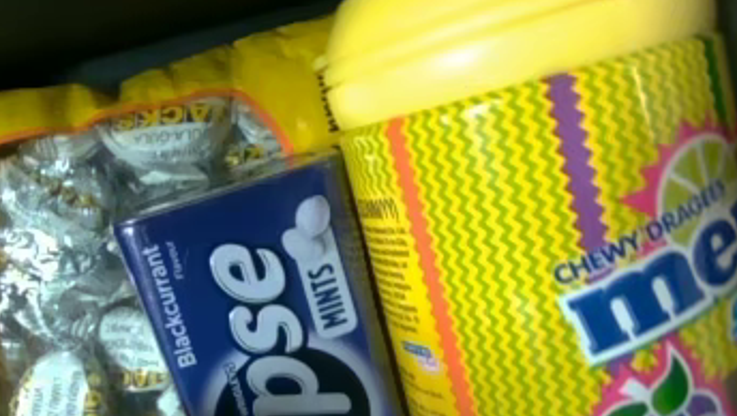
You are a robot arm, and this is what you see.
Measured from the camera, the spot at 652,157 is 0.094 m away.
The camera is separated from the spot at 236,41 by 0.136 m.
In camera coordinates, the spot at 183,312 has a depth of 0.108 m.
The depth at the spot at 549,367 is 0.097 m.
